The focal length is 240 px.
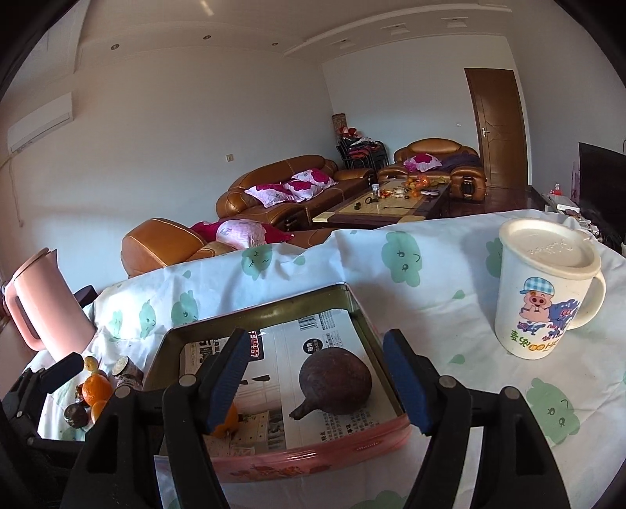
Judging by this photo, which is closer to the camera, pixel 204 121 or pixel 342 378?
pixel 342 378

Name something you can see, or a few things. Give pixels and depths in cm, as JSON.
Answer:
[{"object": "dark fruit", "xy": [336, 382], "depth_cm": 13.5}]

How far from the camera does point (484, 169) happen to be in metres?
2.987

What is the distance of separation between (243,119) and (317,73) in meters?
2.184

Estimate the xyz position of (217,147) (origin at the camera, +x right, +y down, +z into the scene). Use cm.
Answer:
(-115.6, -143.0, 239.4)

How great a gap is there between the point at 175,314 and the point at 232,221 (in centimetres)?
121.0

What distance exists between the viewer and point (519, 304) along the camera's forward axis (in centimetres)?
12.8

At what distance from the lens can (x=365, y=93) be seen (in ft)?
11.190

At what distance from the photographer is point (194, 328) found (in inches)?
8.75

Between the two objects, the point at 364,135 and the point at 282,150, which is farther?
the point at 364,135

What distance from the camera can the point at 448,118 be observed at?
9.484ft

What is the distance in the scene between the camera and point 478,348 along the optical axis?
0.548ft

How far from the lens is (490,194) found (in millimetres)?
2811

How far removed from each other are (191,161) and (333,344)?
2.713 m

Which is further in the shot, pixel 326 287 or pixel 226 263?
pixel 226 263

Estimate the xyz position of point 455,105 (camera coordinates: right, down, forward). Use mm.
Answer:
(2257, -2642, 2712)

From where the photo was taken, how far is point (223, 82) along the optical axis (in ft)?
7.225

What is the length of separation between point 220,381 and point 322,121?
4.522 metres
